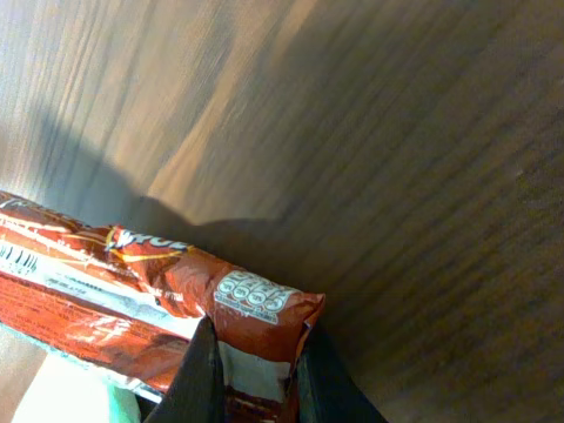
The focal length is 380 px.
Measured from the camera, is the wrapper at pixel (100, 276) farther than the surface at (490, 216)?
Yes

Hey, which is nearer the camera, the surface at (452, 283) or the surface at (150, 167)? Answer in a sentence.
The surface at (452, 283) is nearer.

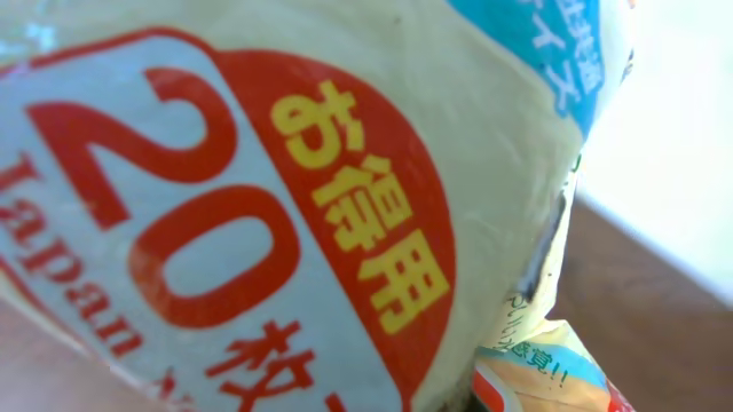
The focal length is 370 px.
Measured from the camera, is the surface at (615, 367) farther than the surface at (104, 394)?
Yes

